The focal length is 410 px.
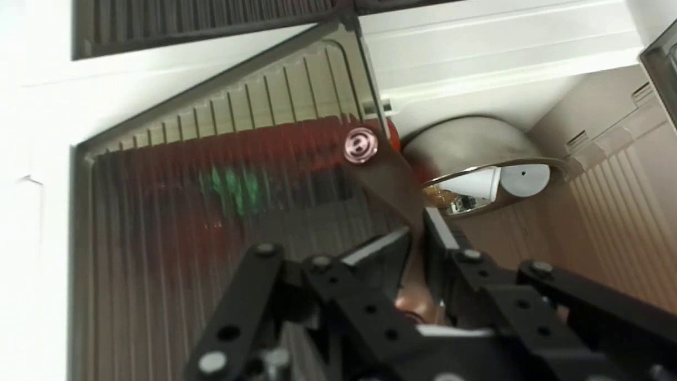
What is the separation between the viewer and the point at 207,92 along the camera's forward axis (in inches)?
10.08

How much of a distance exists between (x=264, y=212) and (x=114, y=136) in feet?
0.343

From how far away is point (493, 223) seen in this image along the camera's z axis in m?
0.536

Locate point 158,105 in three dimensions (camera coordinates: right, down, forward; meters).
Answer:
(-0.113, -0.053, 0.257)

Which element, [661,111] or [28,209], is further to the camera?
[661,111]

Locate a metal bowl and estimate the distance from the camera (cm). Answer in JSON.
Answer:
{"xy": [472, 139], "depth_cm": 37.7}

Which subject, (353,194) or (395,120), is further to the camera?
(395,120)

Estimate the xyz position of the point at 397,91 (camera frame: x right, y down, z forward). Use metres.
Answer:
(0.038, -0.064, 0.263)

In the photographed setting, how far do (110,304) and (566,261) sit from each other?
474 mm

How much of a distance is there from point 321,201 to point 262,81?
0.277 ft

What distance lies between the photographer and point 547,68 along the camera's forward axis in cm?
27.3

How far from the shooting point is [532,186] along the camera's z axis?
39.2cm

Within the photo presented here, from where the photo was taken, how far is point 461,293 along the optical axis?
112 mm

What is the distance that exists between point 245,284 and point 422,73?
20.1 cm

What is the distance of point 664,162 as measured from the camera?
33.0 centimetres

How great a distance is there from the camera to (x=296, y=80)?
258 mm

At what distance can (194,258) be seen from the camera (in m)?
0.235

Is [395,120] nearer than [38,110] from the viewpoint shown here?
No
